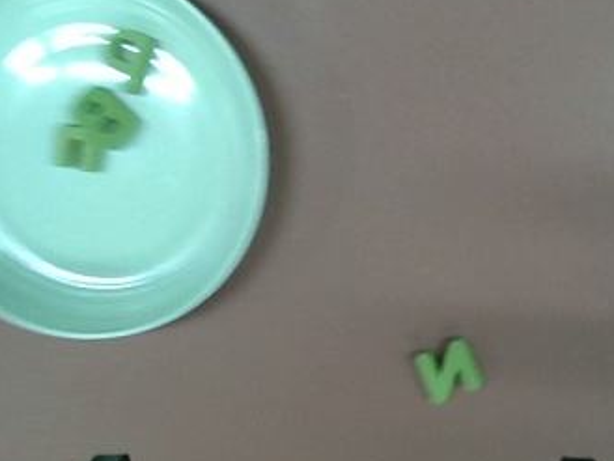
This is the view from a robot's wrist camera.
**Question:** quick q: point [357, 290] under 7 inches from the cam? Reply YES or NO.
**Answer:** NO

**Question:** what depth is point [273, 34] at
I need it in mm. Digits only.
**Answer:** 394

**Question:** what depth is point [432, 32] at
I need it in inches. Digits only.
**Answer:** 15.1

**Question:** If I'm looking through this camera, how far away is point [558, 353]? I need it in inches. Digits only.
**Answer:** 15.9

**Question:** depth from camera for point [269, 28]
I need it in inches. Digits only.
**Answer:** 15.5

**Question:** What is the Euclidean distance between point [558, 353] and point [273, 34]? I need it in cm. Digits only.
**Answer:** 24.1

